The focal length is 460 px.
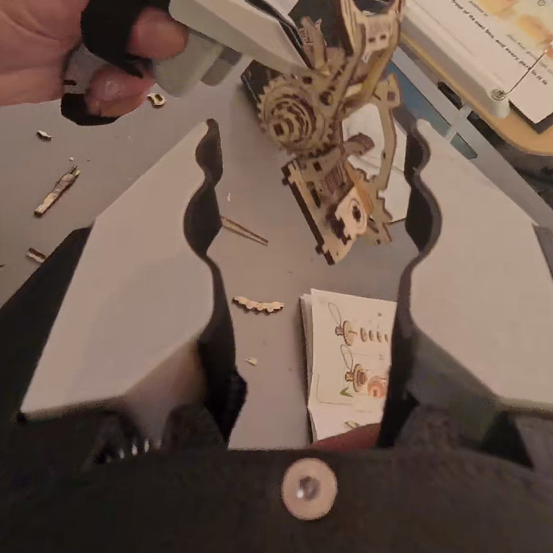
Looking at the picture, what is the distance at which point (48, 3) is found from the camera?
0.18 metres

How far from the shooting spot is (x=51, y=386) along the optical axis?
71 mm

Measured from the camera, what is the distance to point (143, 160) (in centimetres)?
41.0

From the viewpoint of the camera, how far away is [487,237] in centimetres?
8.6

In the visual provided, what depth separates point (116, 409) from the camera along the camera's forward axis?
0.07 m

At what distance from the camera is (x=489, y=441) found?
7.0cm

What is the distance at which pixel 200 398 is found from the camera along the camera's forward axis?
81mm

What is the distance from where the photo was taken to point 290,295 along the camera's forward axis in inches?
15.77
